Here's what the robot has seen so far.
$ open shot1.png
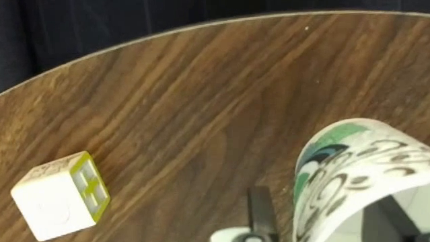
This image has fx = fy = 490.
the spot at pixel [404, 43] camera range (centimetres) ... 22.9
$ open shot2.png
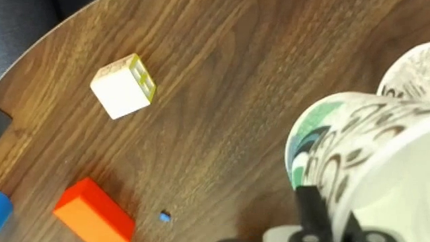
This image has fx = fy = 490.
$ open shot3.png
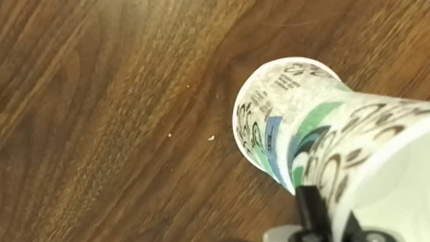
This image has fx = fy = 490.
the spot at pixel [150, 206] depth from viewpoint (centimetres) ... 36.5
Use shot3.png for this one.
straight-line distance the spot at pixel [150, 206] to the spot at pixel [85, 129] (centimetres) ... 7.3
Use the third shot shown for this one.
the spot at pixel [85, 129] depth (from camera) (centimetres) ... 34.9
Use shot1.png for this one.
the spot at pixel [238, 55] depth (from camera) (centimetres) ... 23.4
